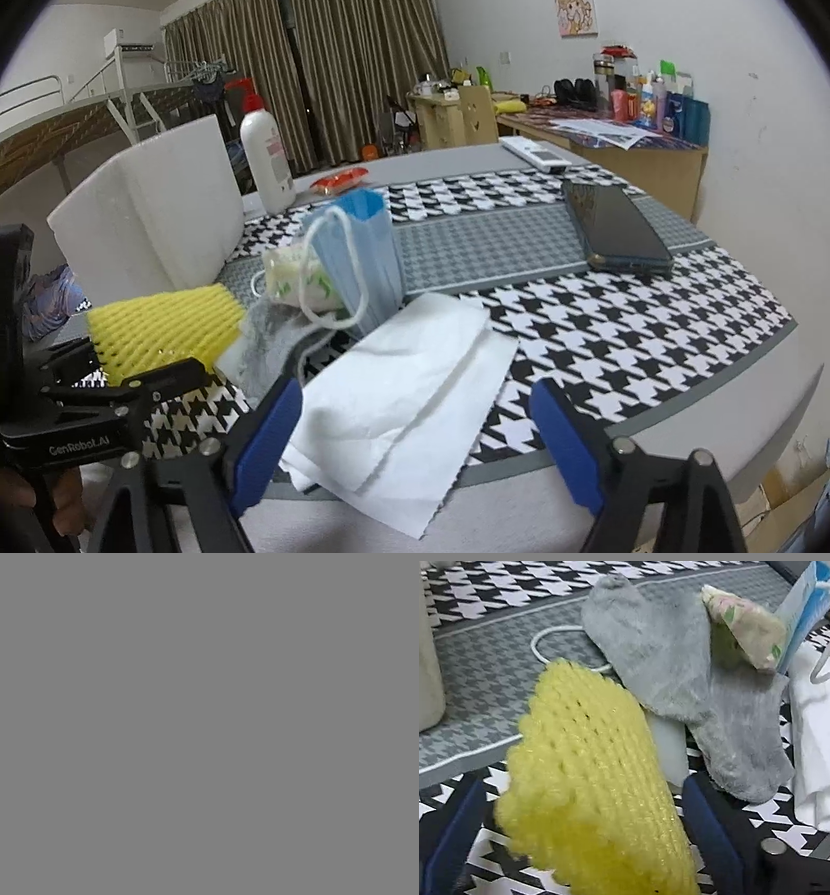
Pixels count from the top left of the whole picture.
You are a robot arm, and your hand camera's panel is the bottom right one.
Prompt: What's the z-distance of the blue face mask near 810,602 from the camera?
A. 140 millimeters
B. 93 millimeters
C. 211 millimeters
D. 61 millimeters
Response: A.

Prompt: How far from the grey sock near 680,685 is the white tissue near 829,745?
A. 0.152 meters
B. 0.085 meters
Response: B.

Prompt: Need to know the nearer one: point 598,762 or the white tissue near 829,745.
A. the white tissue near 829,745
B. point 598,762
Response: B.

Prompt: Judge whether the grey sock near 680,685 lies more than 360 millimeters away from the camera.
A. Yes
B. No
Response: B.

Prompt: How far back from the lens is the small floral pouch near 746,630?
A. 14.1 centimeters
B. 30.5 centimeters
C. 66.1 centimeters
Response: A.

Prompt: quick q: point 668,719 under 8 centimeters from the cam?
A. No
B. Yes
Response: A.

